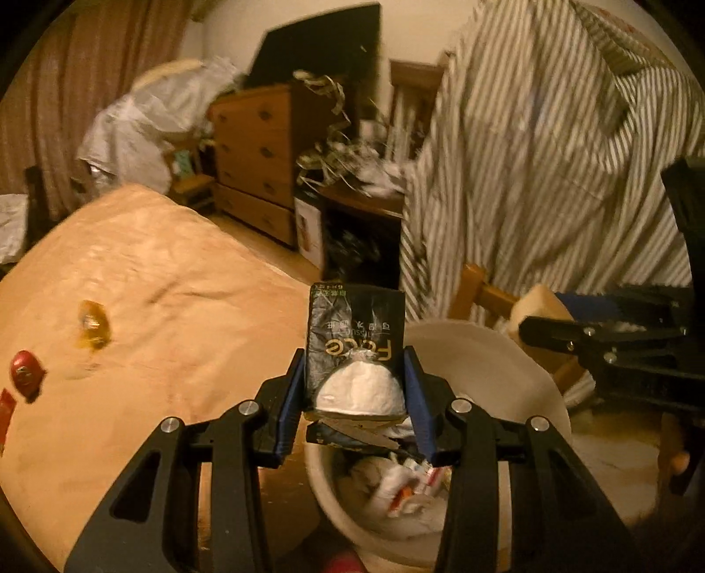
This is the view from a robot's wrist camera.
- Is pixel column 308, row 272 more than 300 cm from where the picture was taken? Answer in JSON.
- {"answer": false}
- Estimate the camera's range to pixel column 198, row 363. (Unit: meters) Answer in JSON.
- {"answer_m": 0.252}
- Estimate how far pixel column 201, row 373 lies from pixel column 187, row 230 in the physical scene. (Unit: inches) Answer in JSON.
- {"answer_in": 14.6}
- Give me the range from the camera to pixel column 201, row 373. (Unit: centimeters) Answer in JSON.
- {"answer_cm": 24.4}
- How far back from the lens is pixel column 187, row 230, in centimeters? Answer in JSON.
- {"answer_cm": 48.0}
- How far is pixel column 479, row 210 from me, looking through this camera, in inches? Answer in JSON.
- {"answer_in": 23.1}
